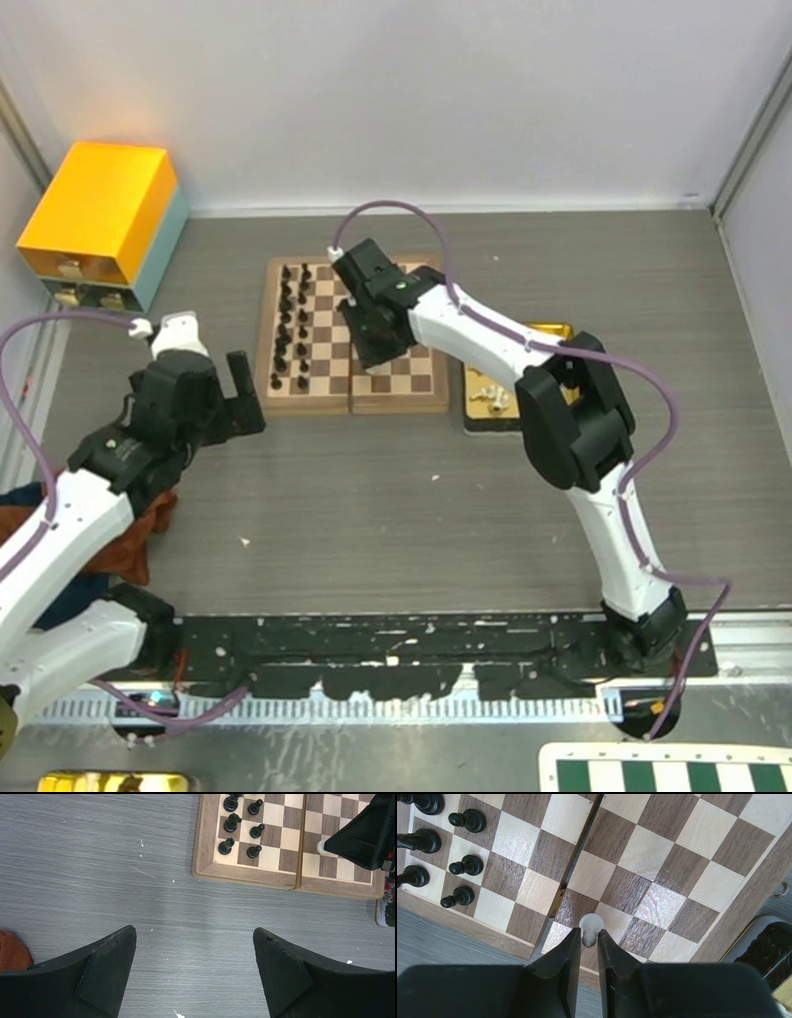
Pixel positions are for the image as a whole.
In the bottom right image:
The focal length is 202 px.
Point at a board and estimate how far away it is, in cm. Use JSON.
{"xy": [695, 831], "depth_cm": 13.7}
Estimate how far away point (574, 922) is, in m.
0.166
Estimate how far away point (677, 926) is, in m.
0.162
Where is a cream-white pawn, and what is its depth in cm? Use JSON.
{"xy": [591, 923], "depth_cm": 15.5}
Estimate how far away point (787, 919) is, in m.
0.181
